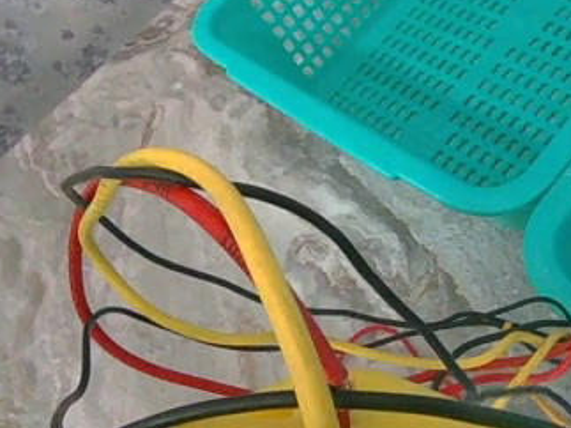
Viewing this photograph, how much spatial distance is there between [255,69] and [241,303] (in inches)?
5.99

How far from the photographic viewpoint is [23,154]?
2.036 ft

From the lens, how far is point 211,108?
0.552 m

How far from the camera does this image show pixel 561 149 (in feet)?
0.963

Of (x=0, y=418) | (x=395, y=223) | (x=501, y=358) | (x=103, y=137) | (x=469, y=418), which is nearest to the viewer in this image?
(x=469, y=418)

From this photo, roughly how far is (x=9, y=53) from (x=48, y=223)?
190 millimetres

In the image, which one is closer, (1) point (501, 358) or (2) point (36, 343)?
(1) point (501, 358)

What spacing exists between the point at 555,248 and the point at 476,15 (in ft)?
0.852

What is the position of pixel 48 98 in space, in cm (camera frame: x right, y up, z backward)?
(-23.6, 11.7, -69.6)

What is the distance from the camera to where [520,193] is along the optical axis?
0.959 ft

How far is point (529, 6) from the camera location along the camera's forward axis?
1.527 feet

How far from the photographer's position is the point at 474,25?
1.565 ft

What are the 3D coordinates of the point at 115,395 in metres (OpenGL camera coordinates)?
(-0.108, -0.114, -0.460)

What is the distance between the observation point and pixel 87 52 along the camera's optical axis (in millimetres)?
693

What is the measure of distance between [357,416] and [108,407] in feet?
1.343

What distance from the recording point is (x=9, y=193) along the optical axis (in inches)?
23.71

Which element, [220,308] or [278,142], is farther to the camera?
[278,142]

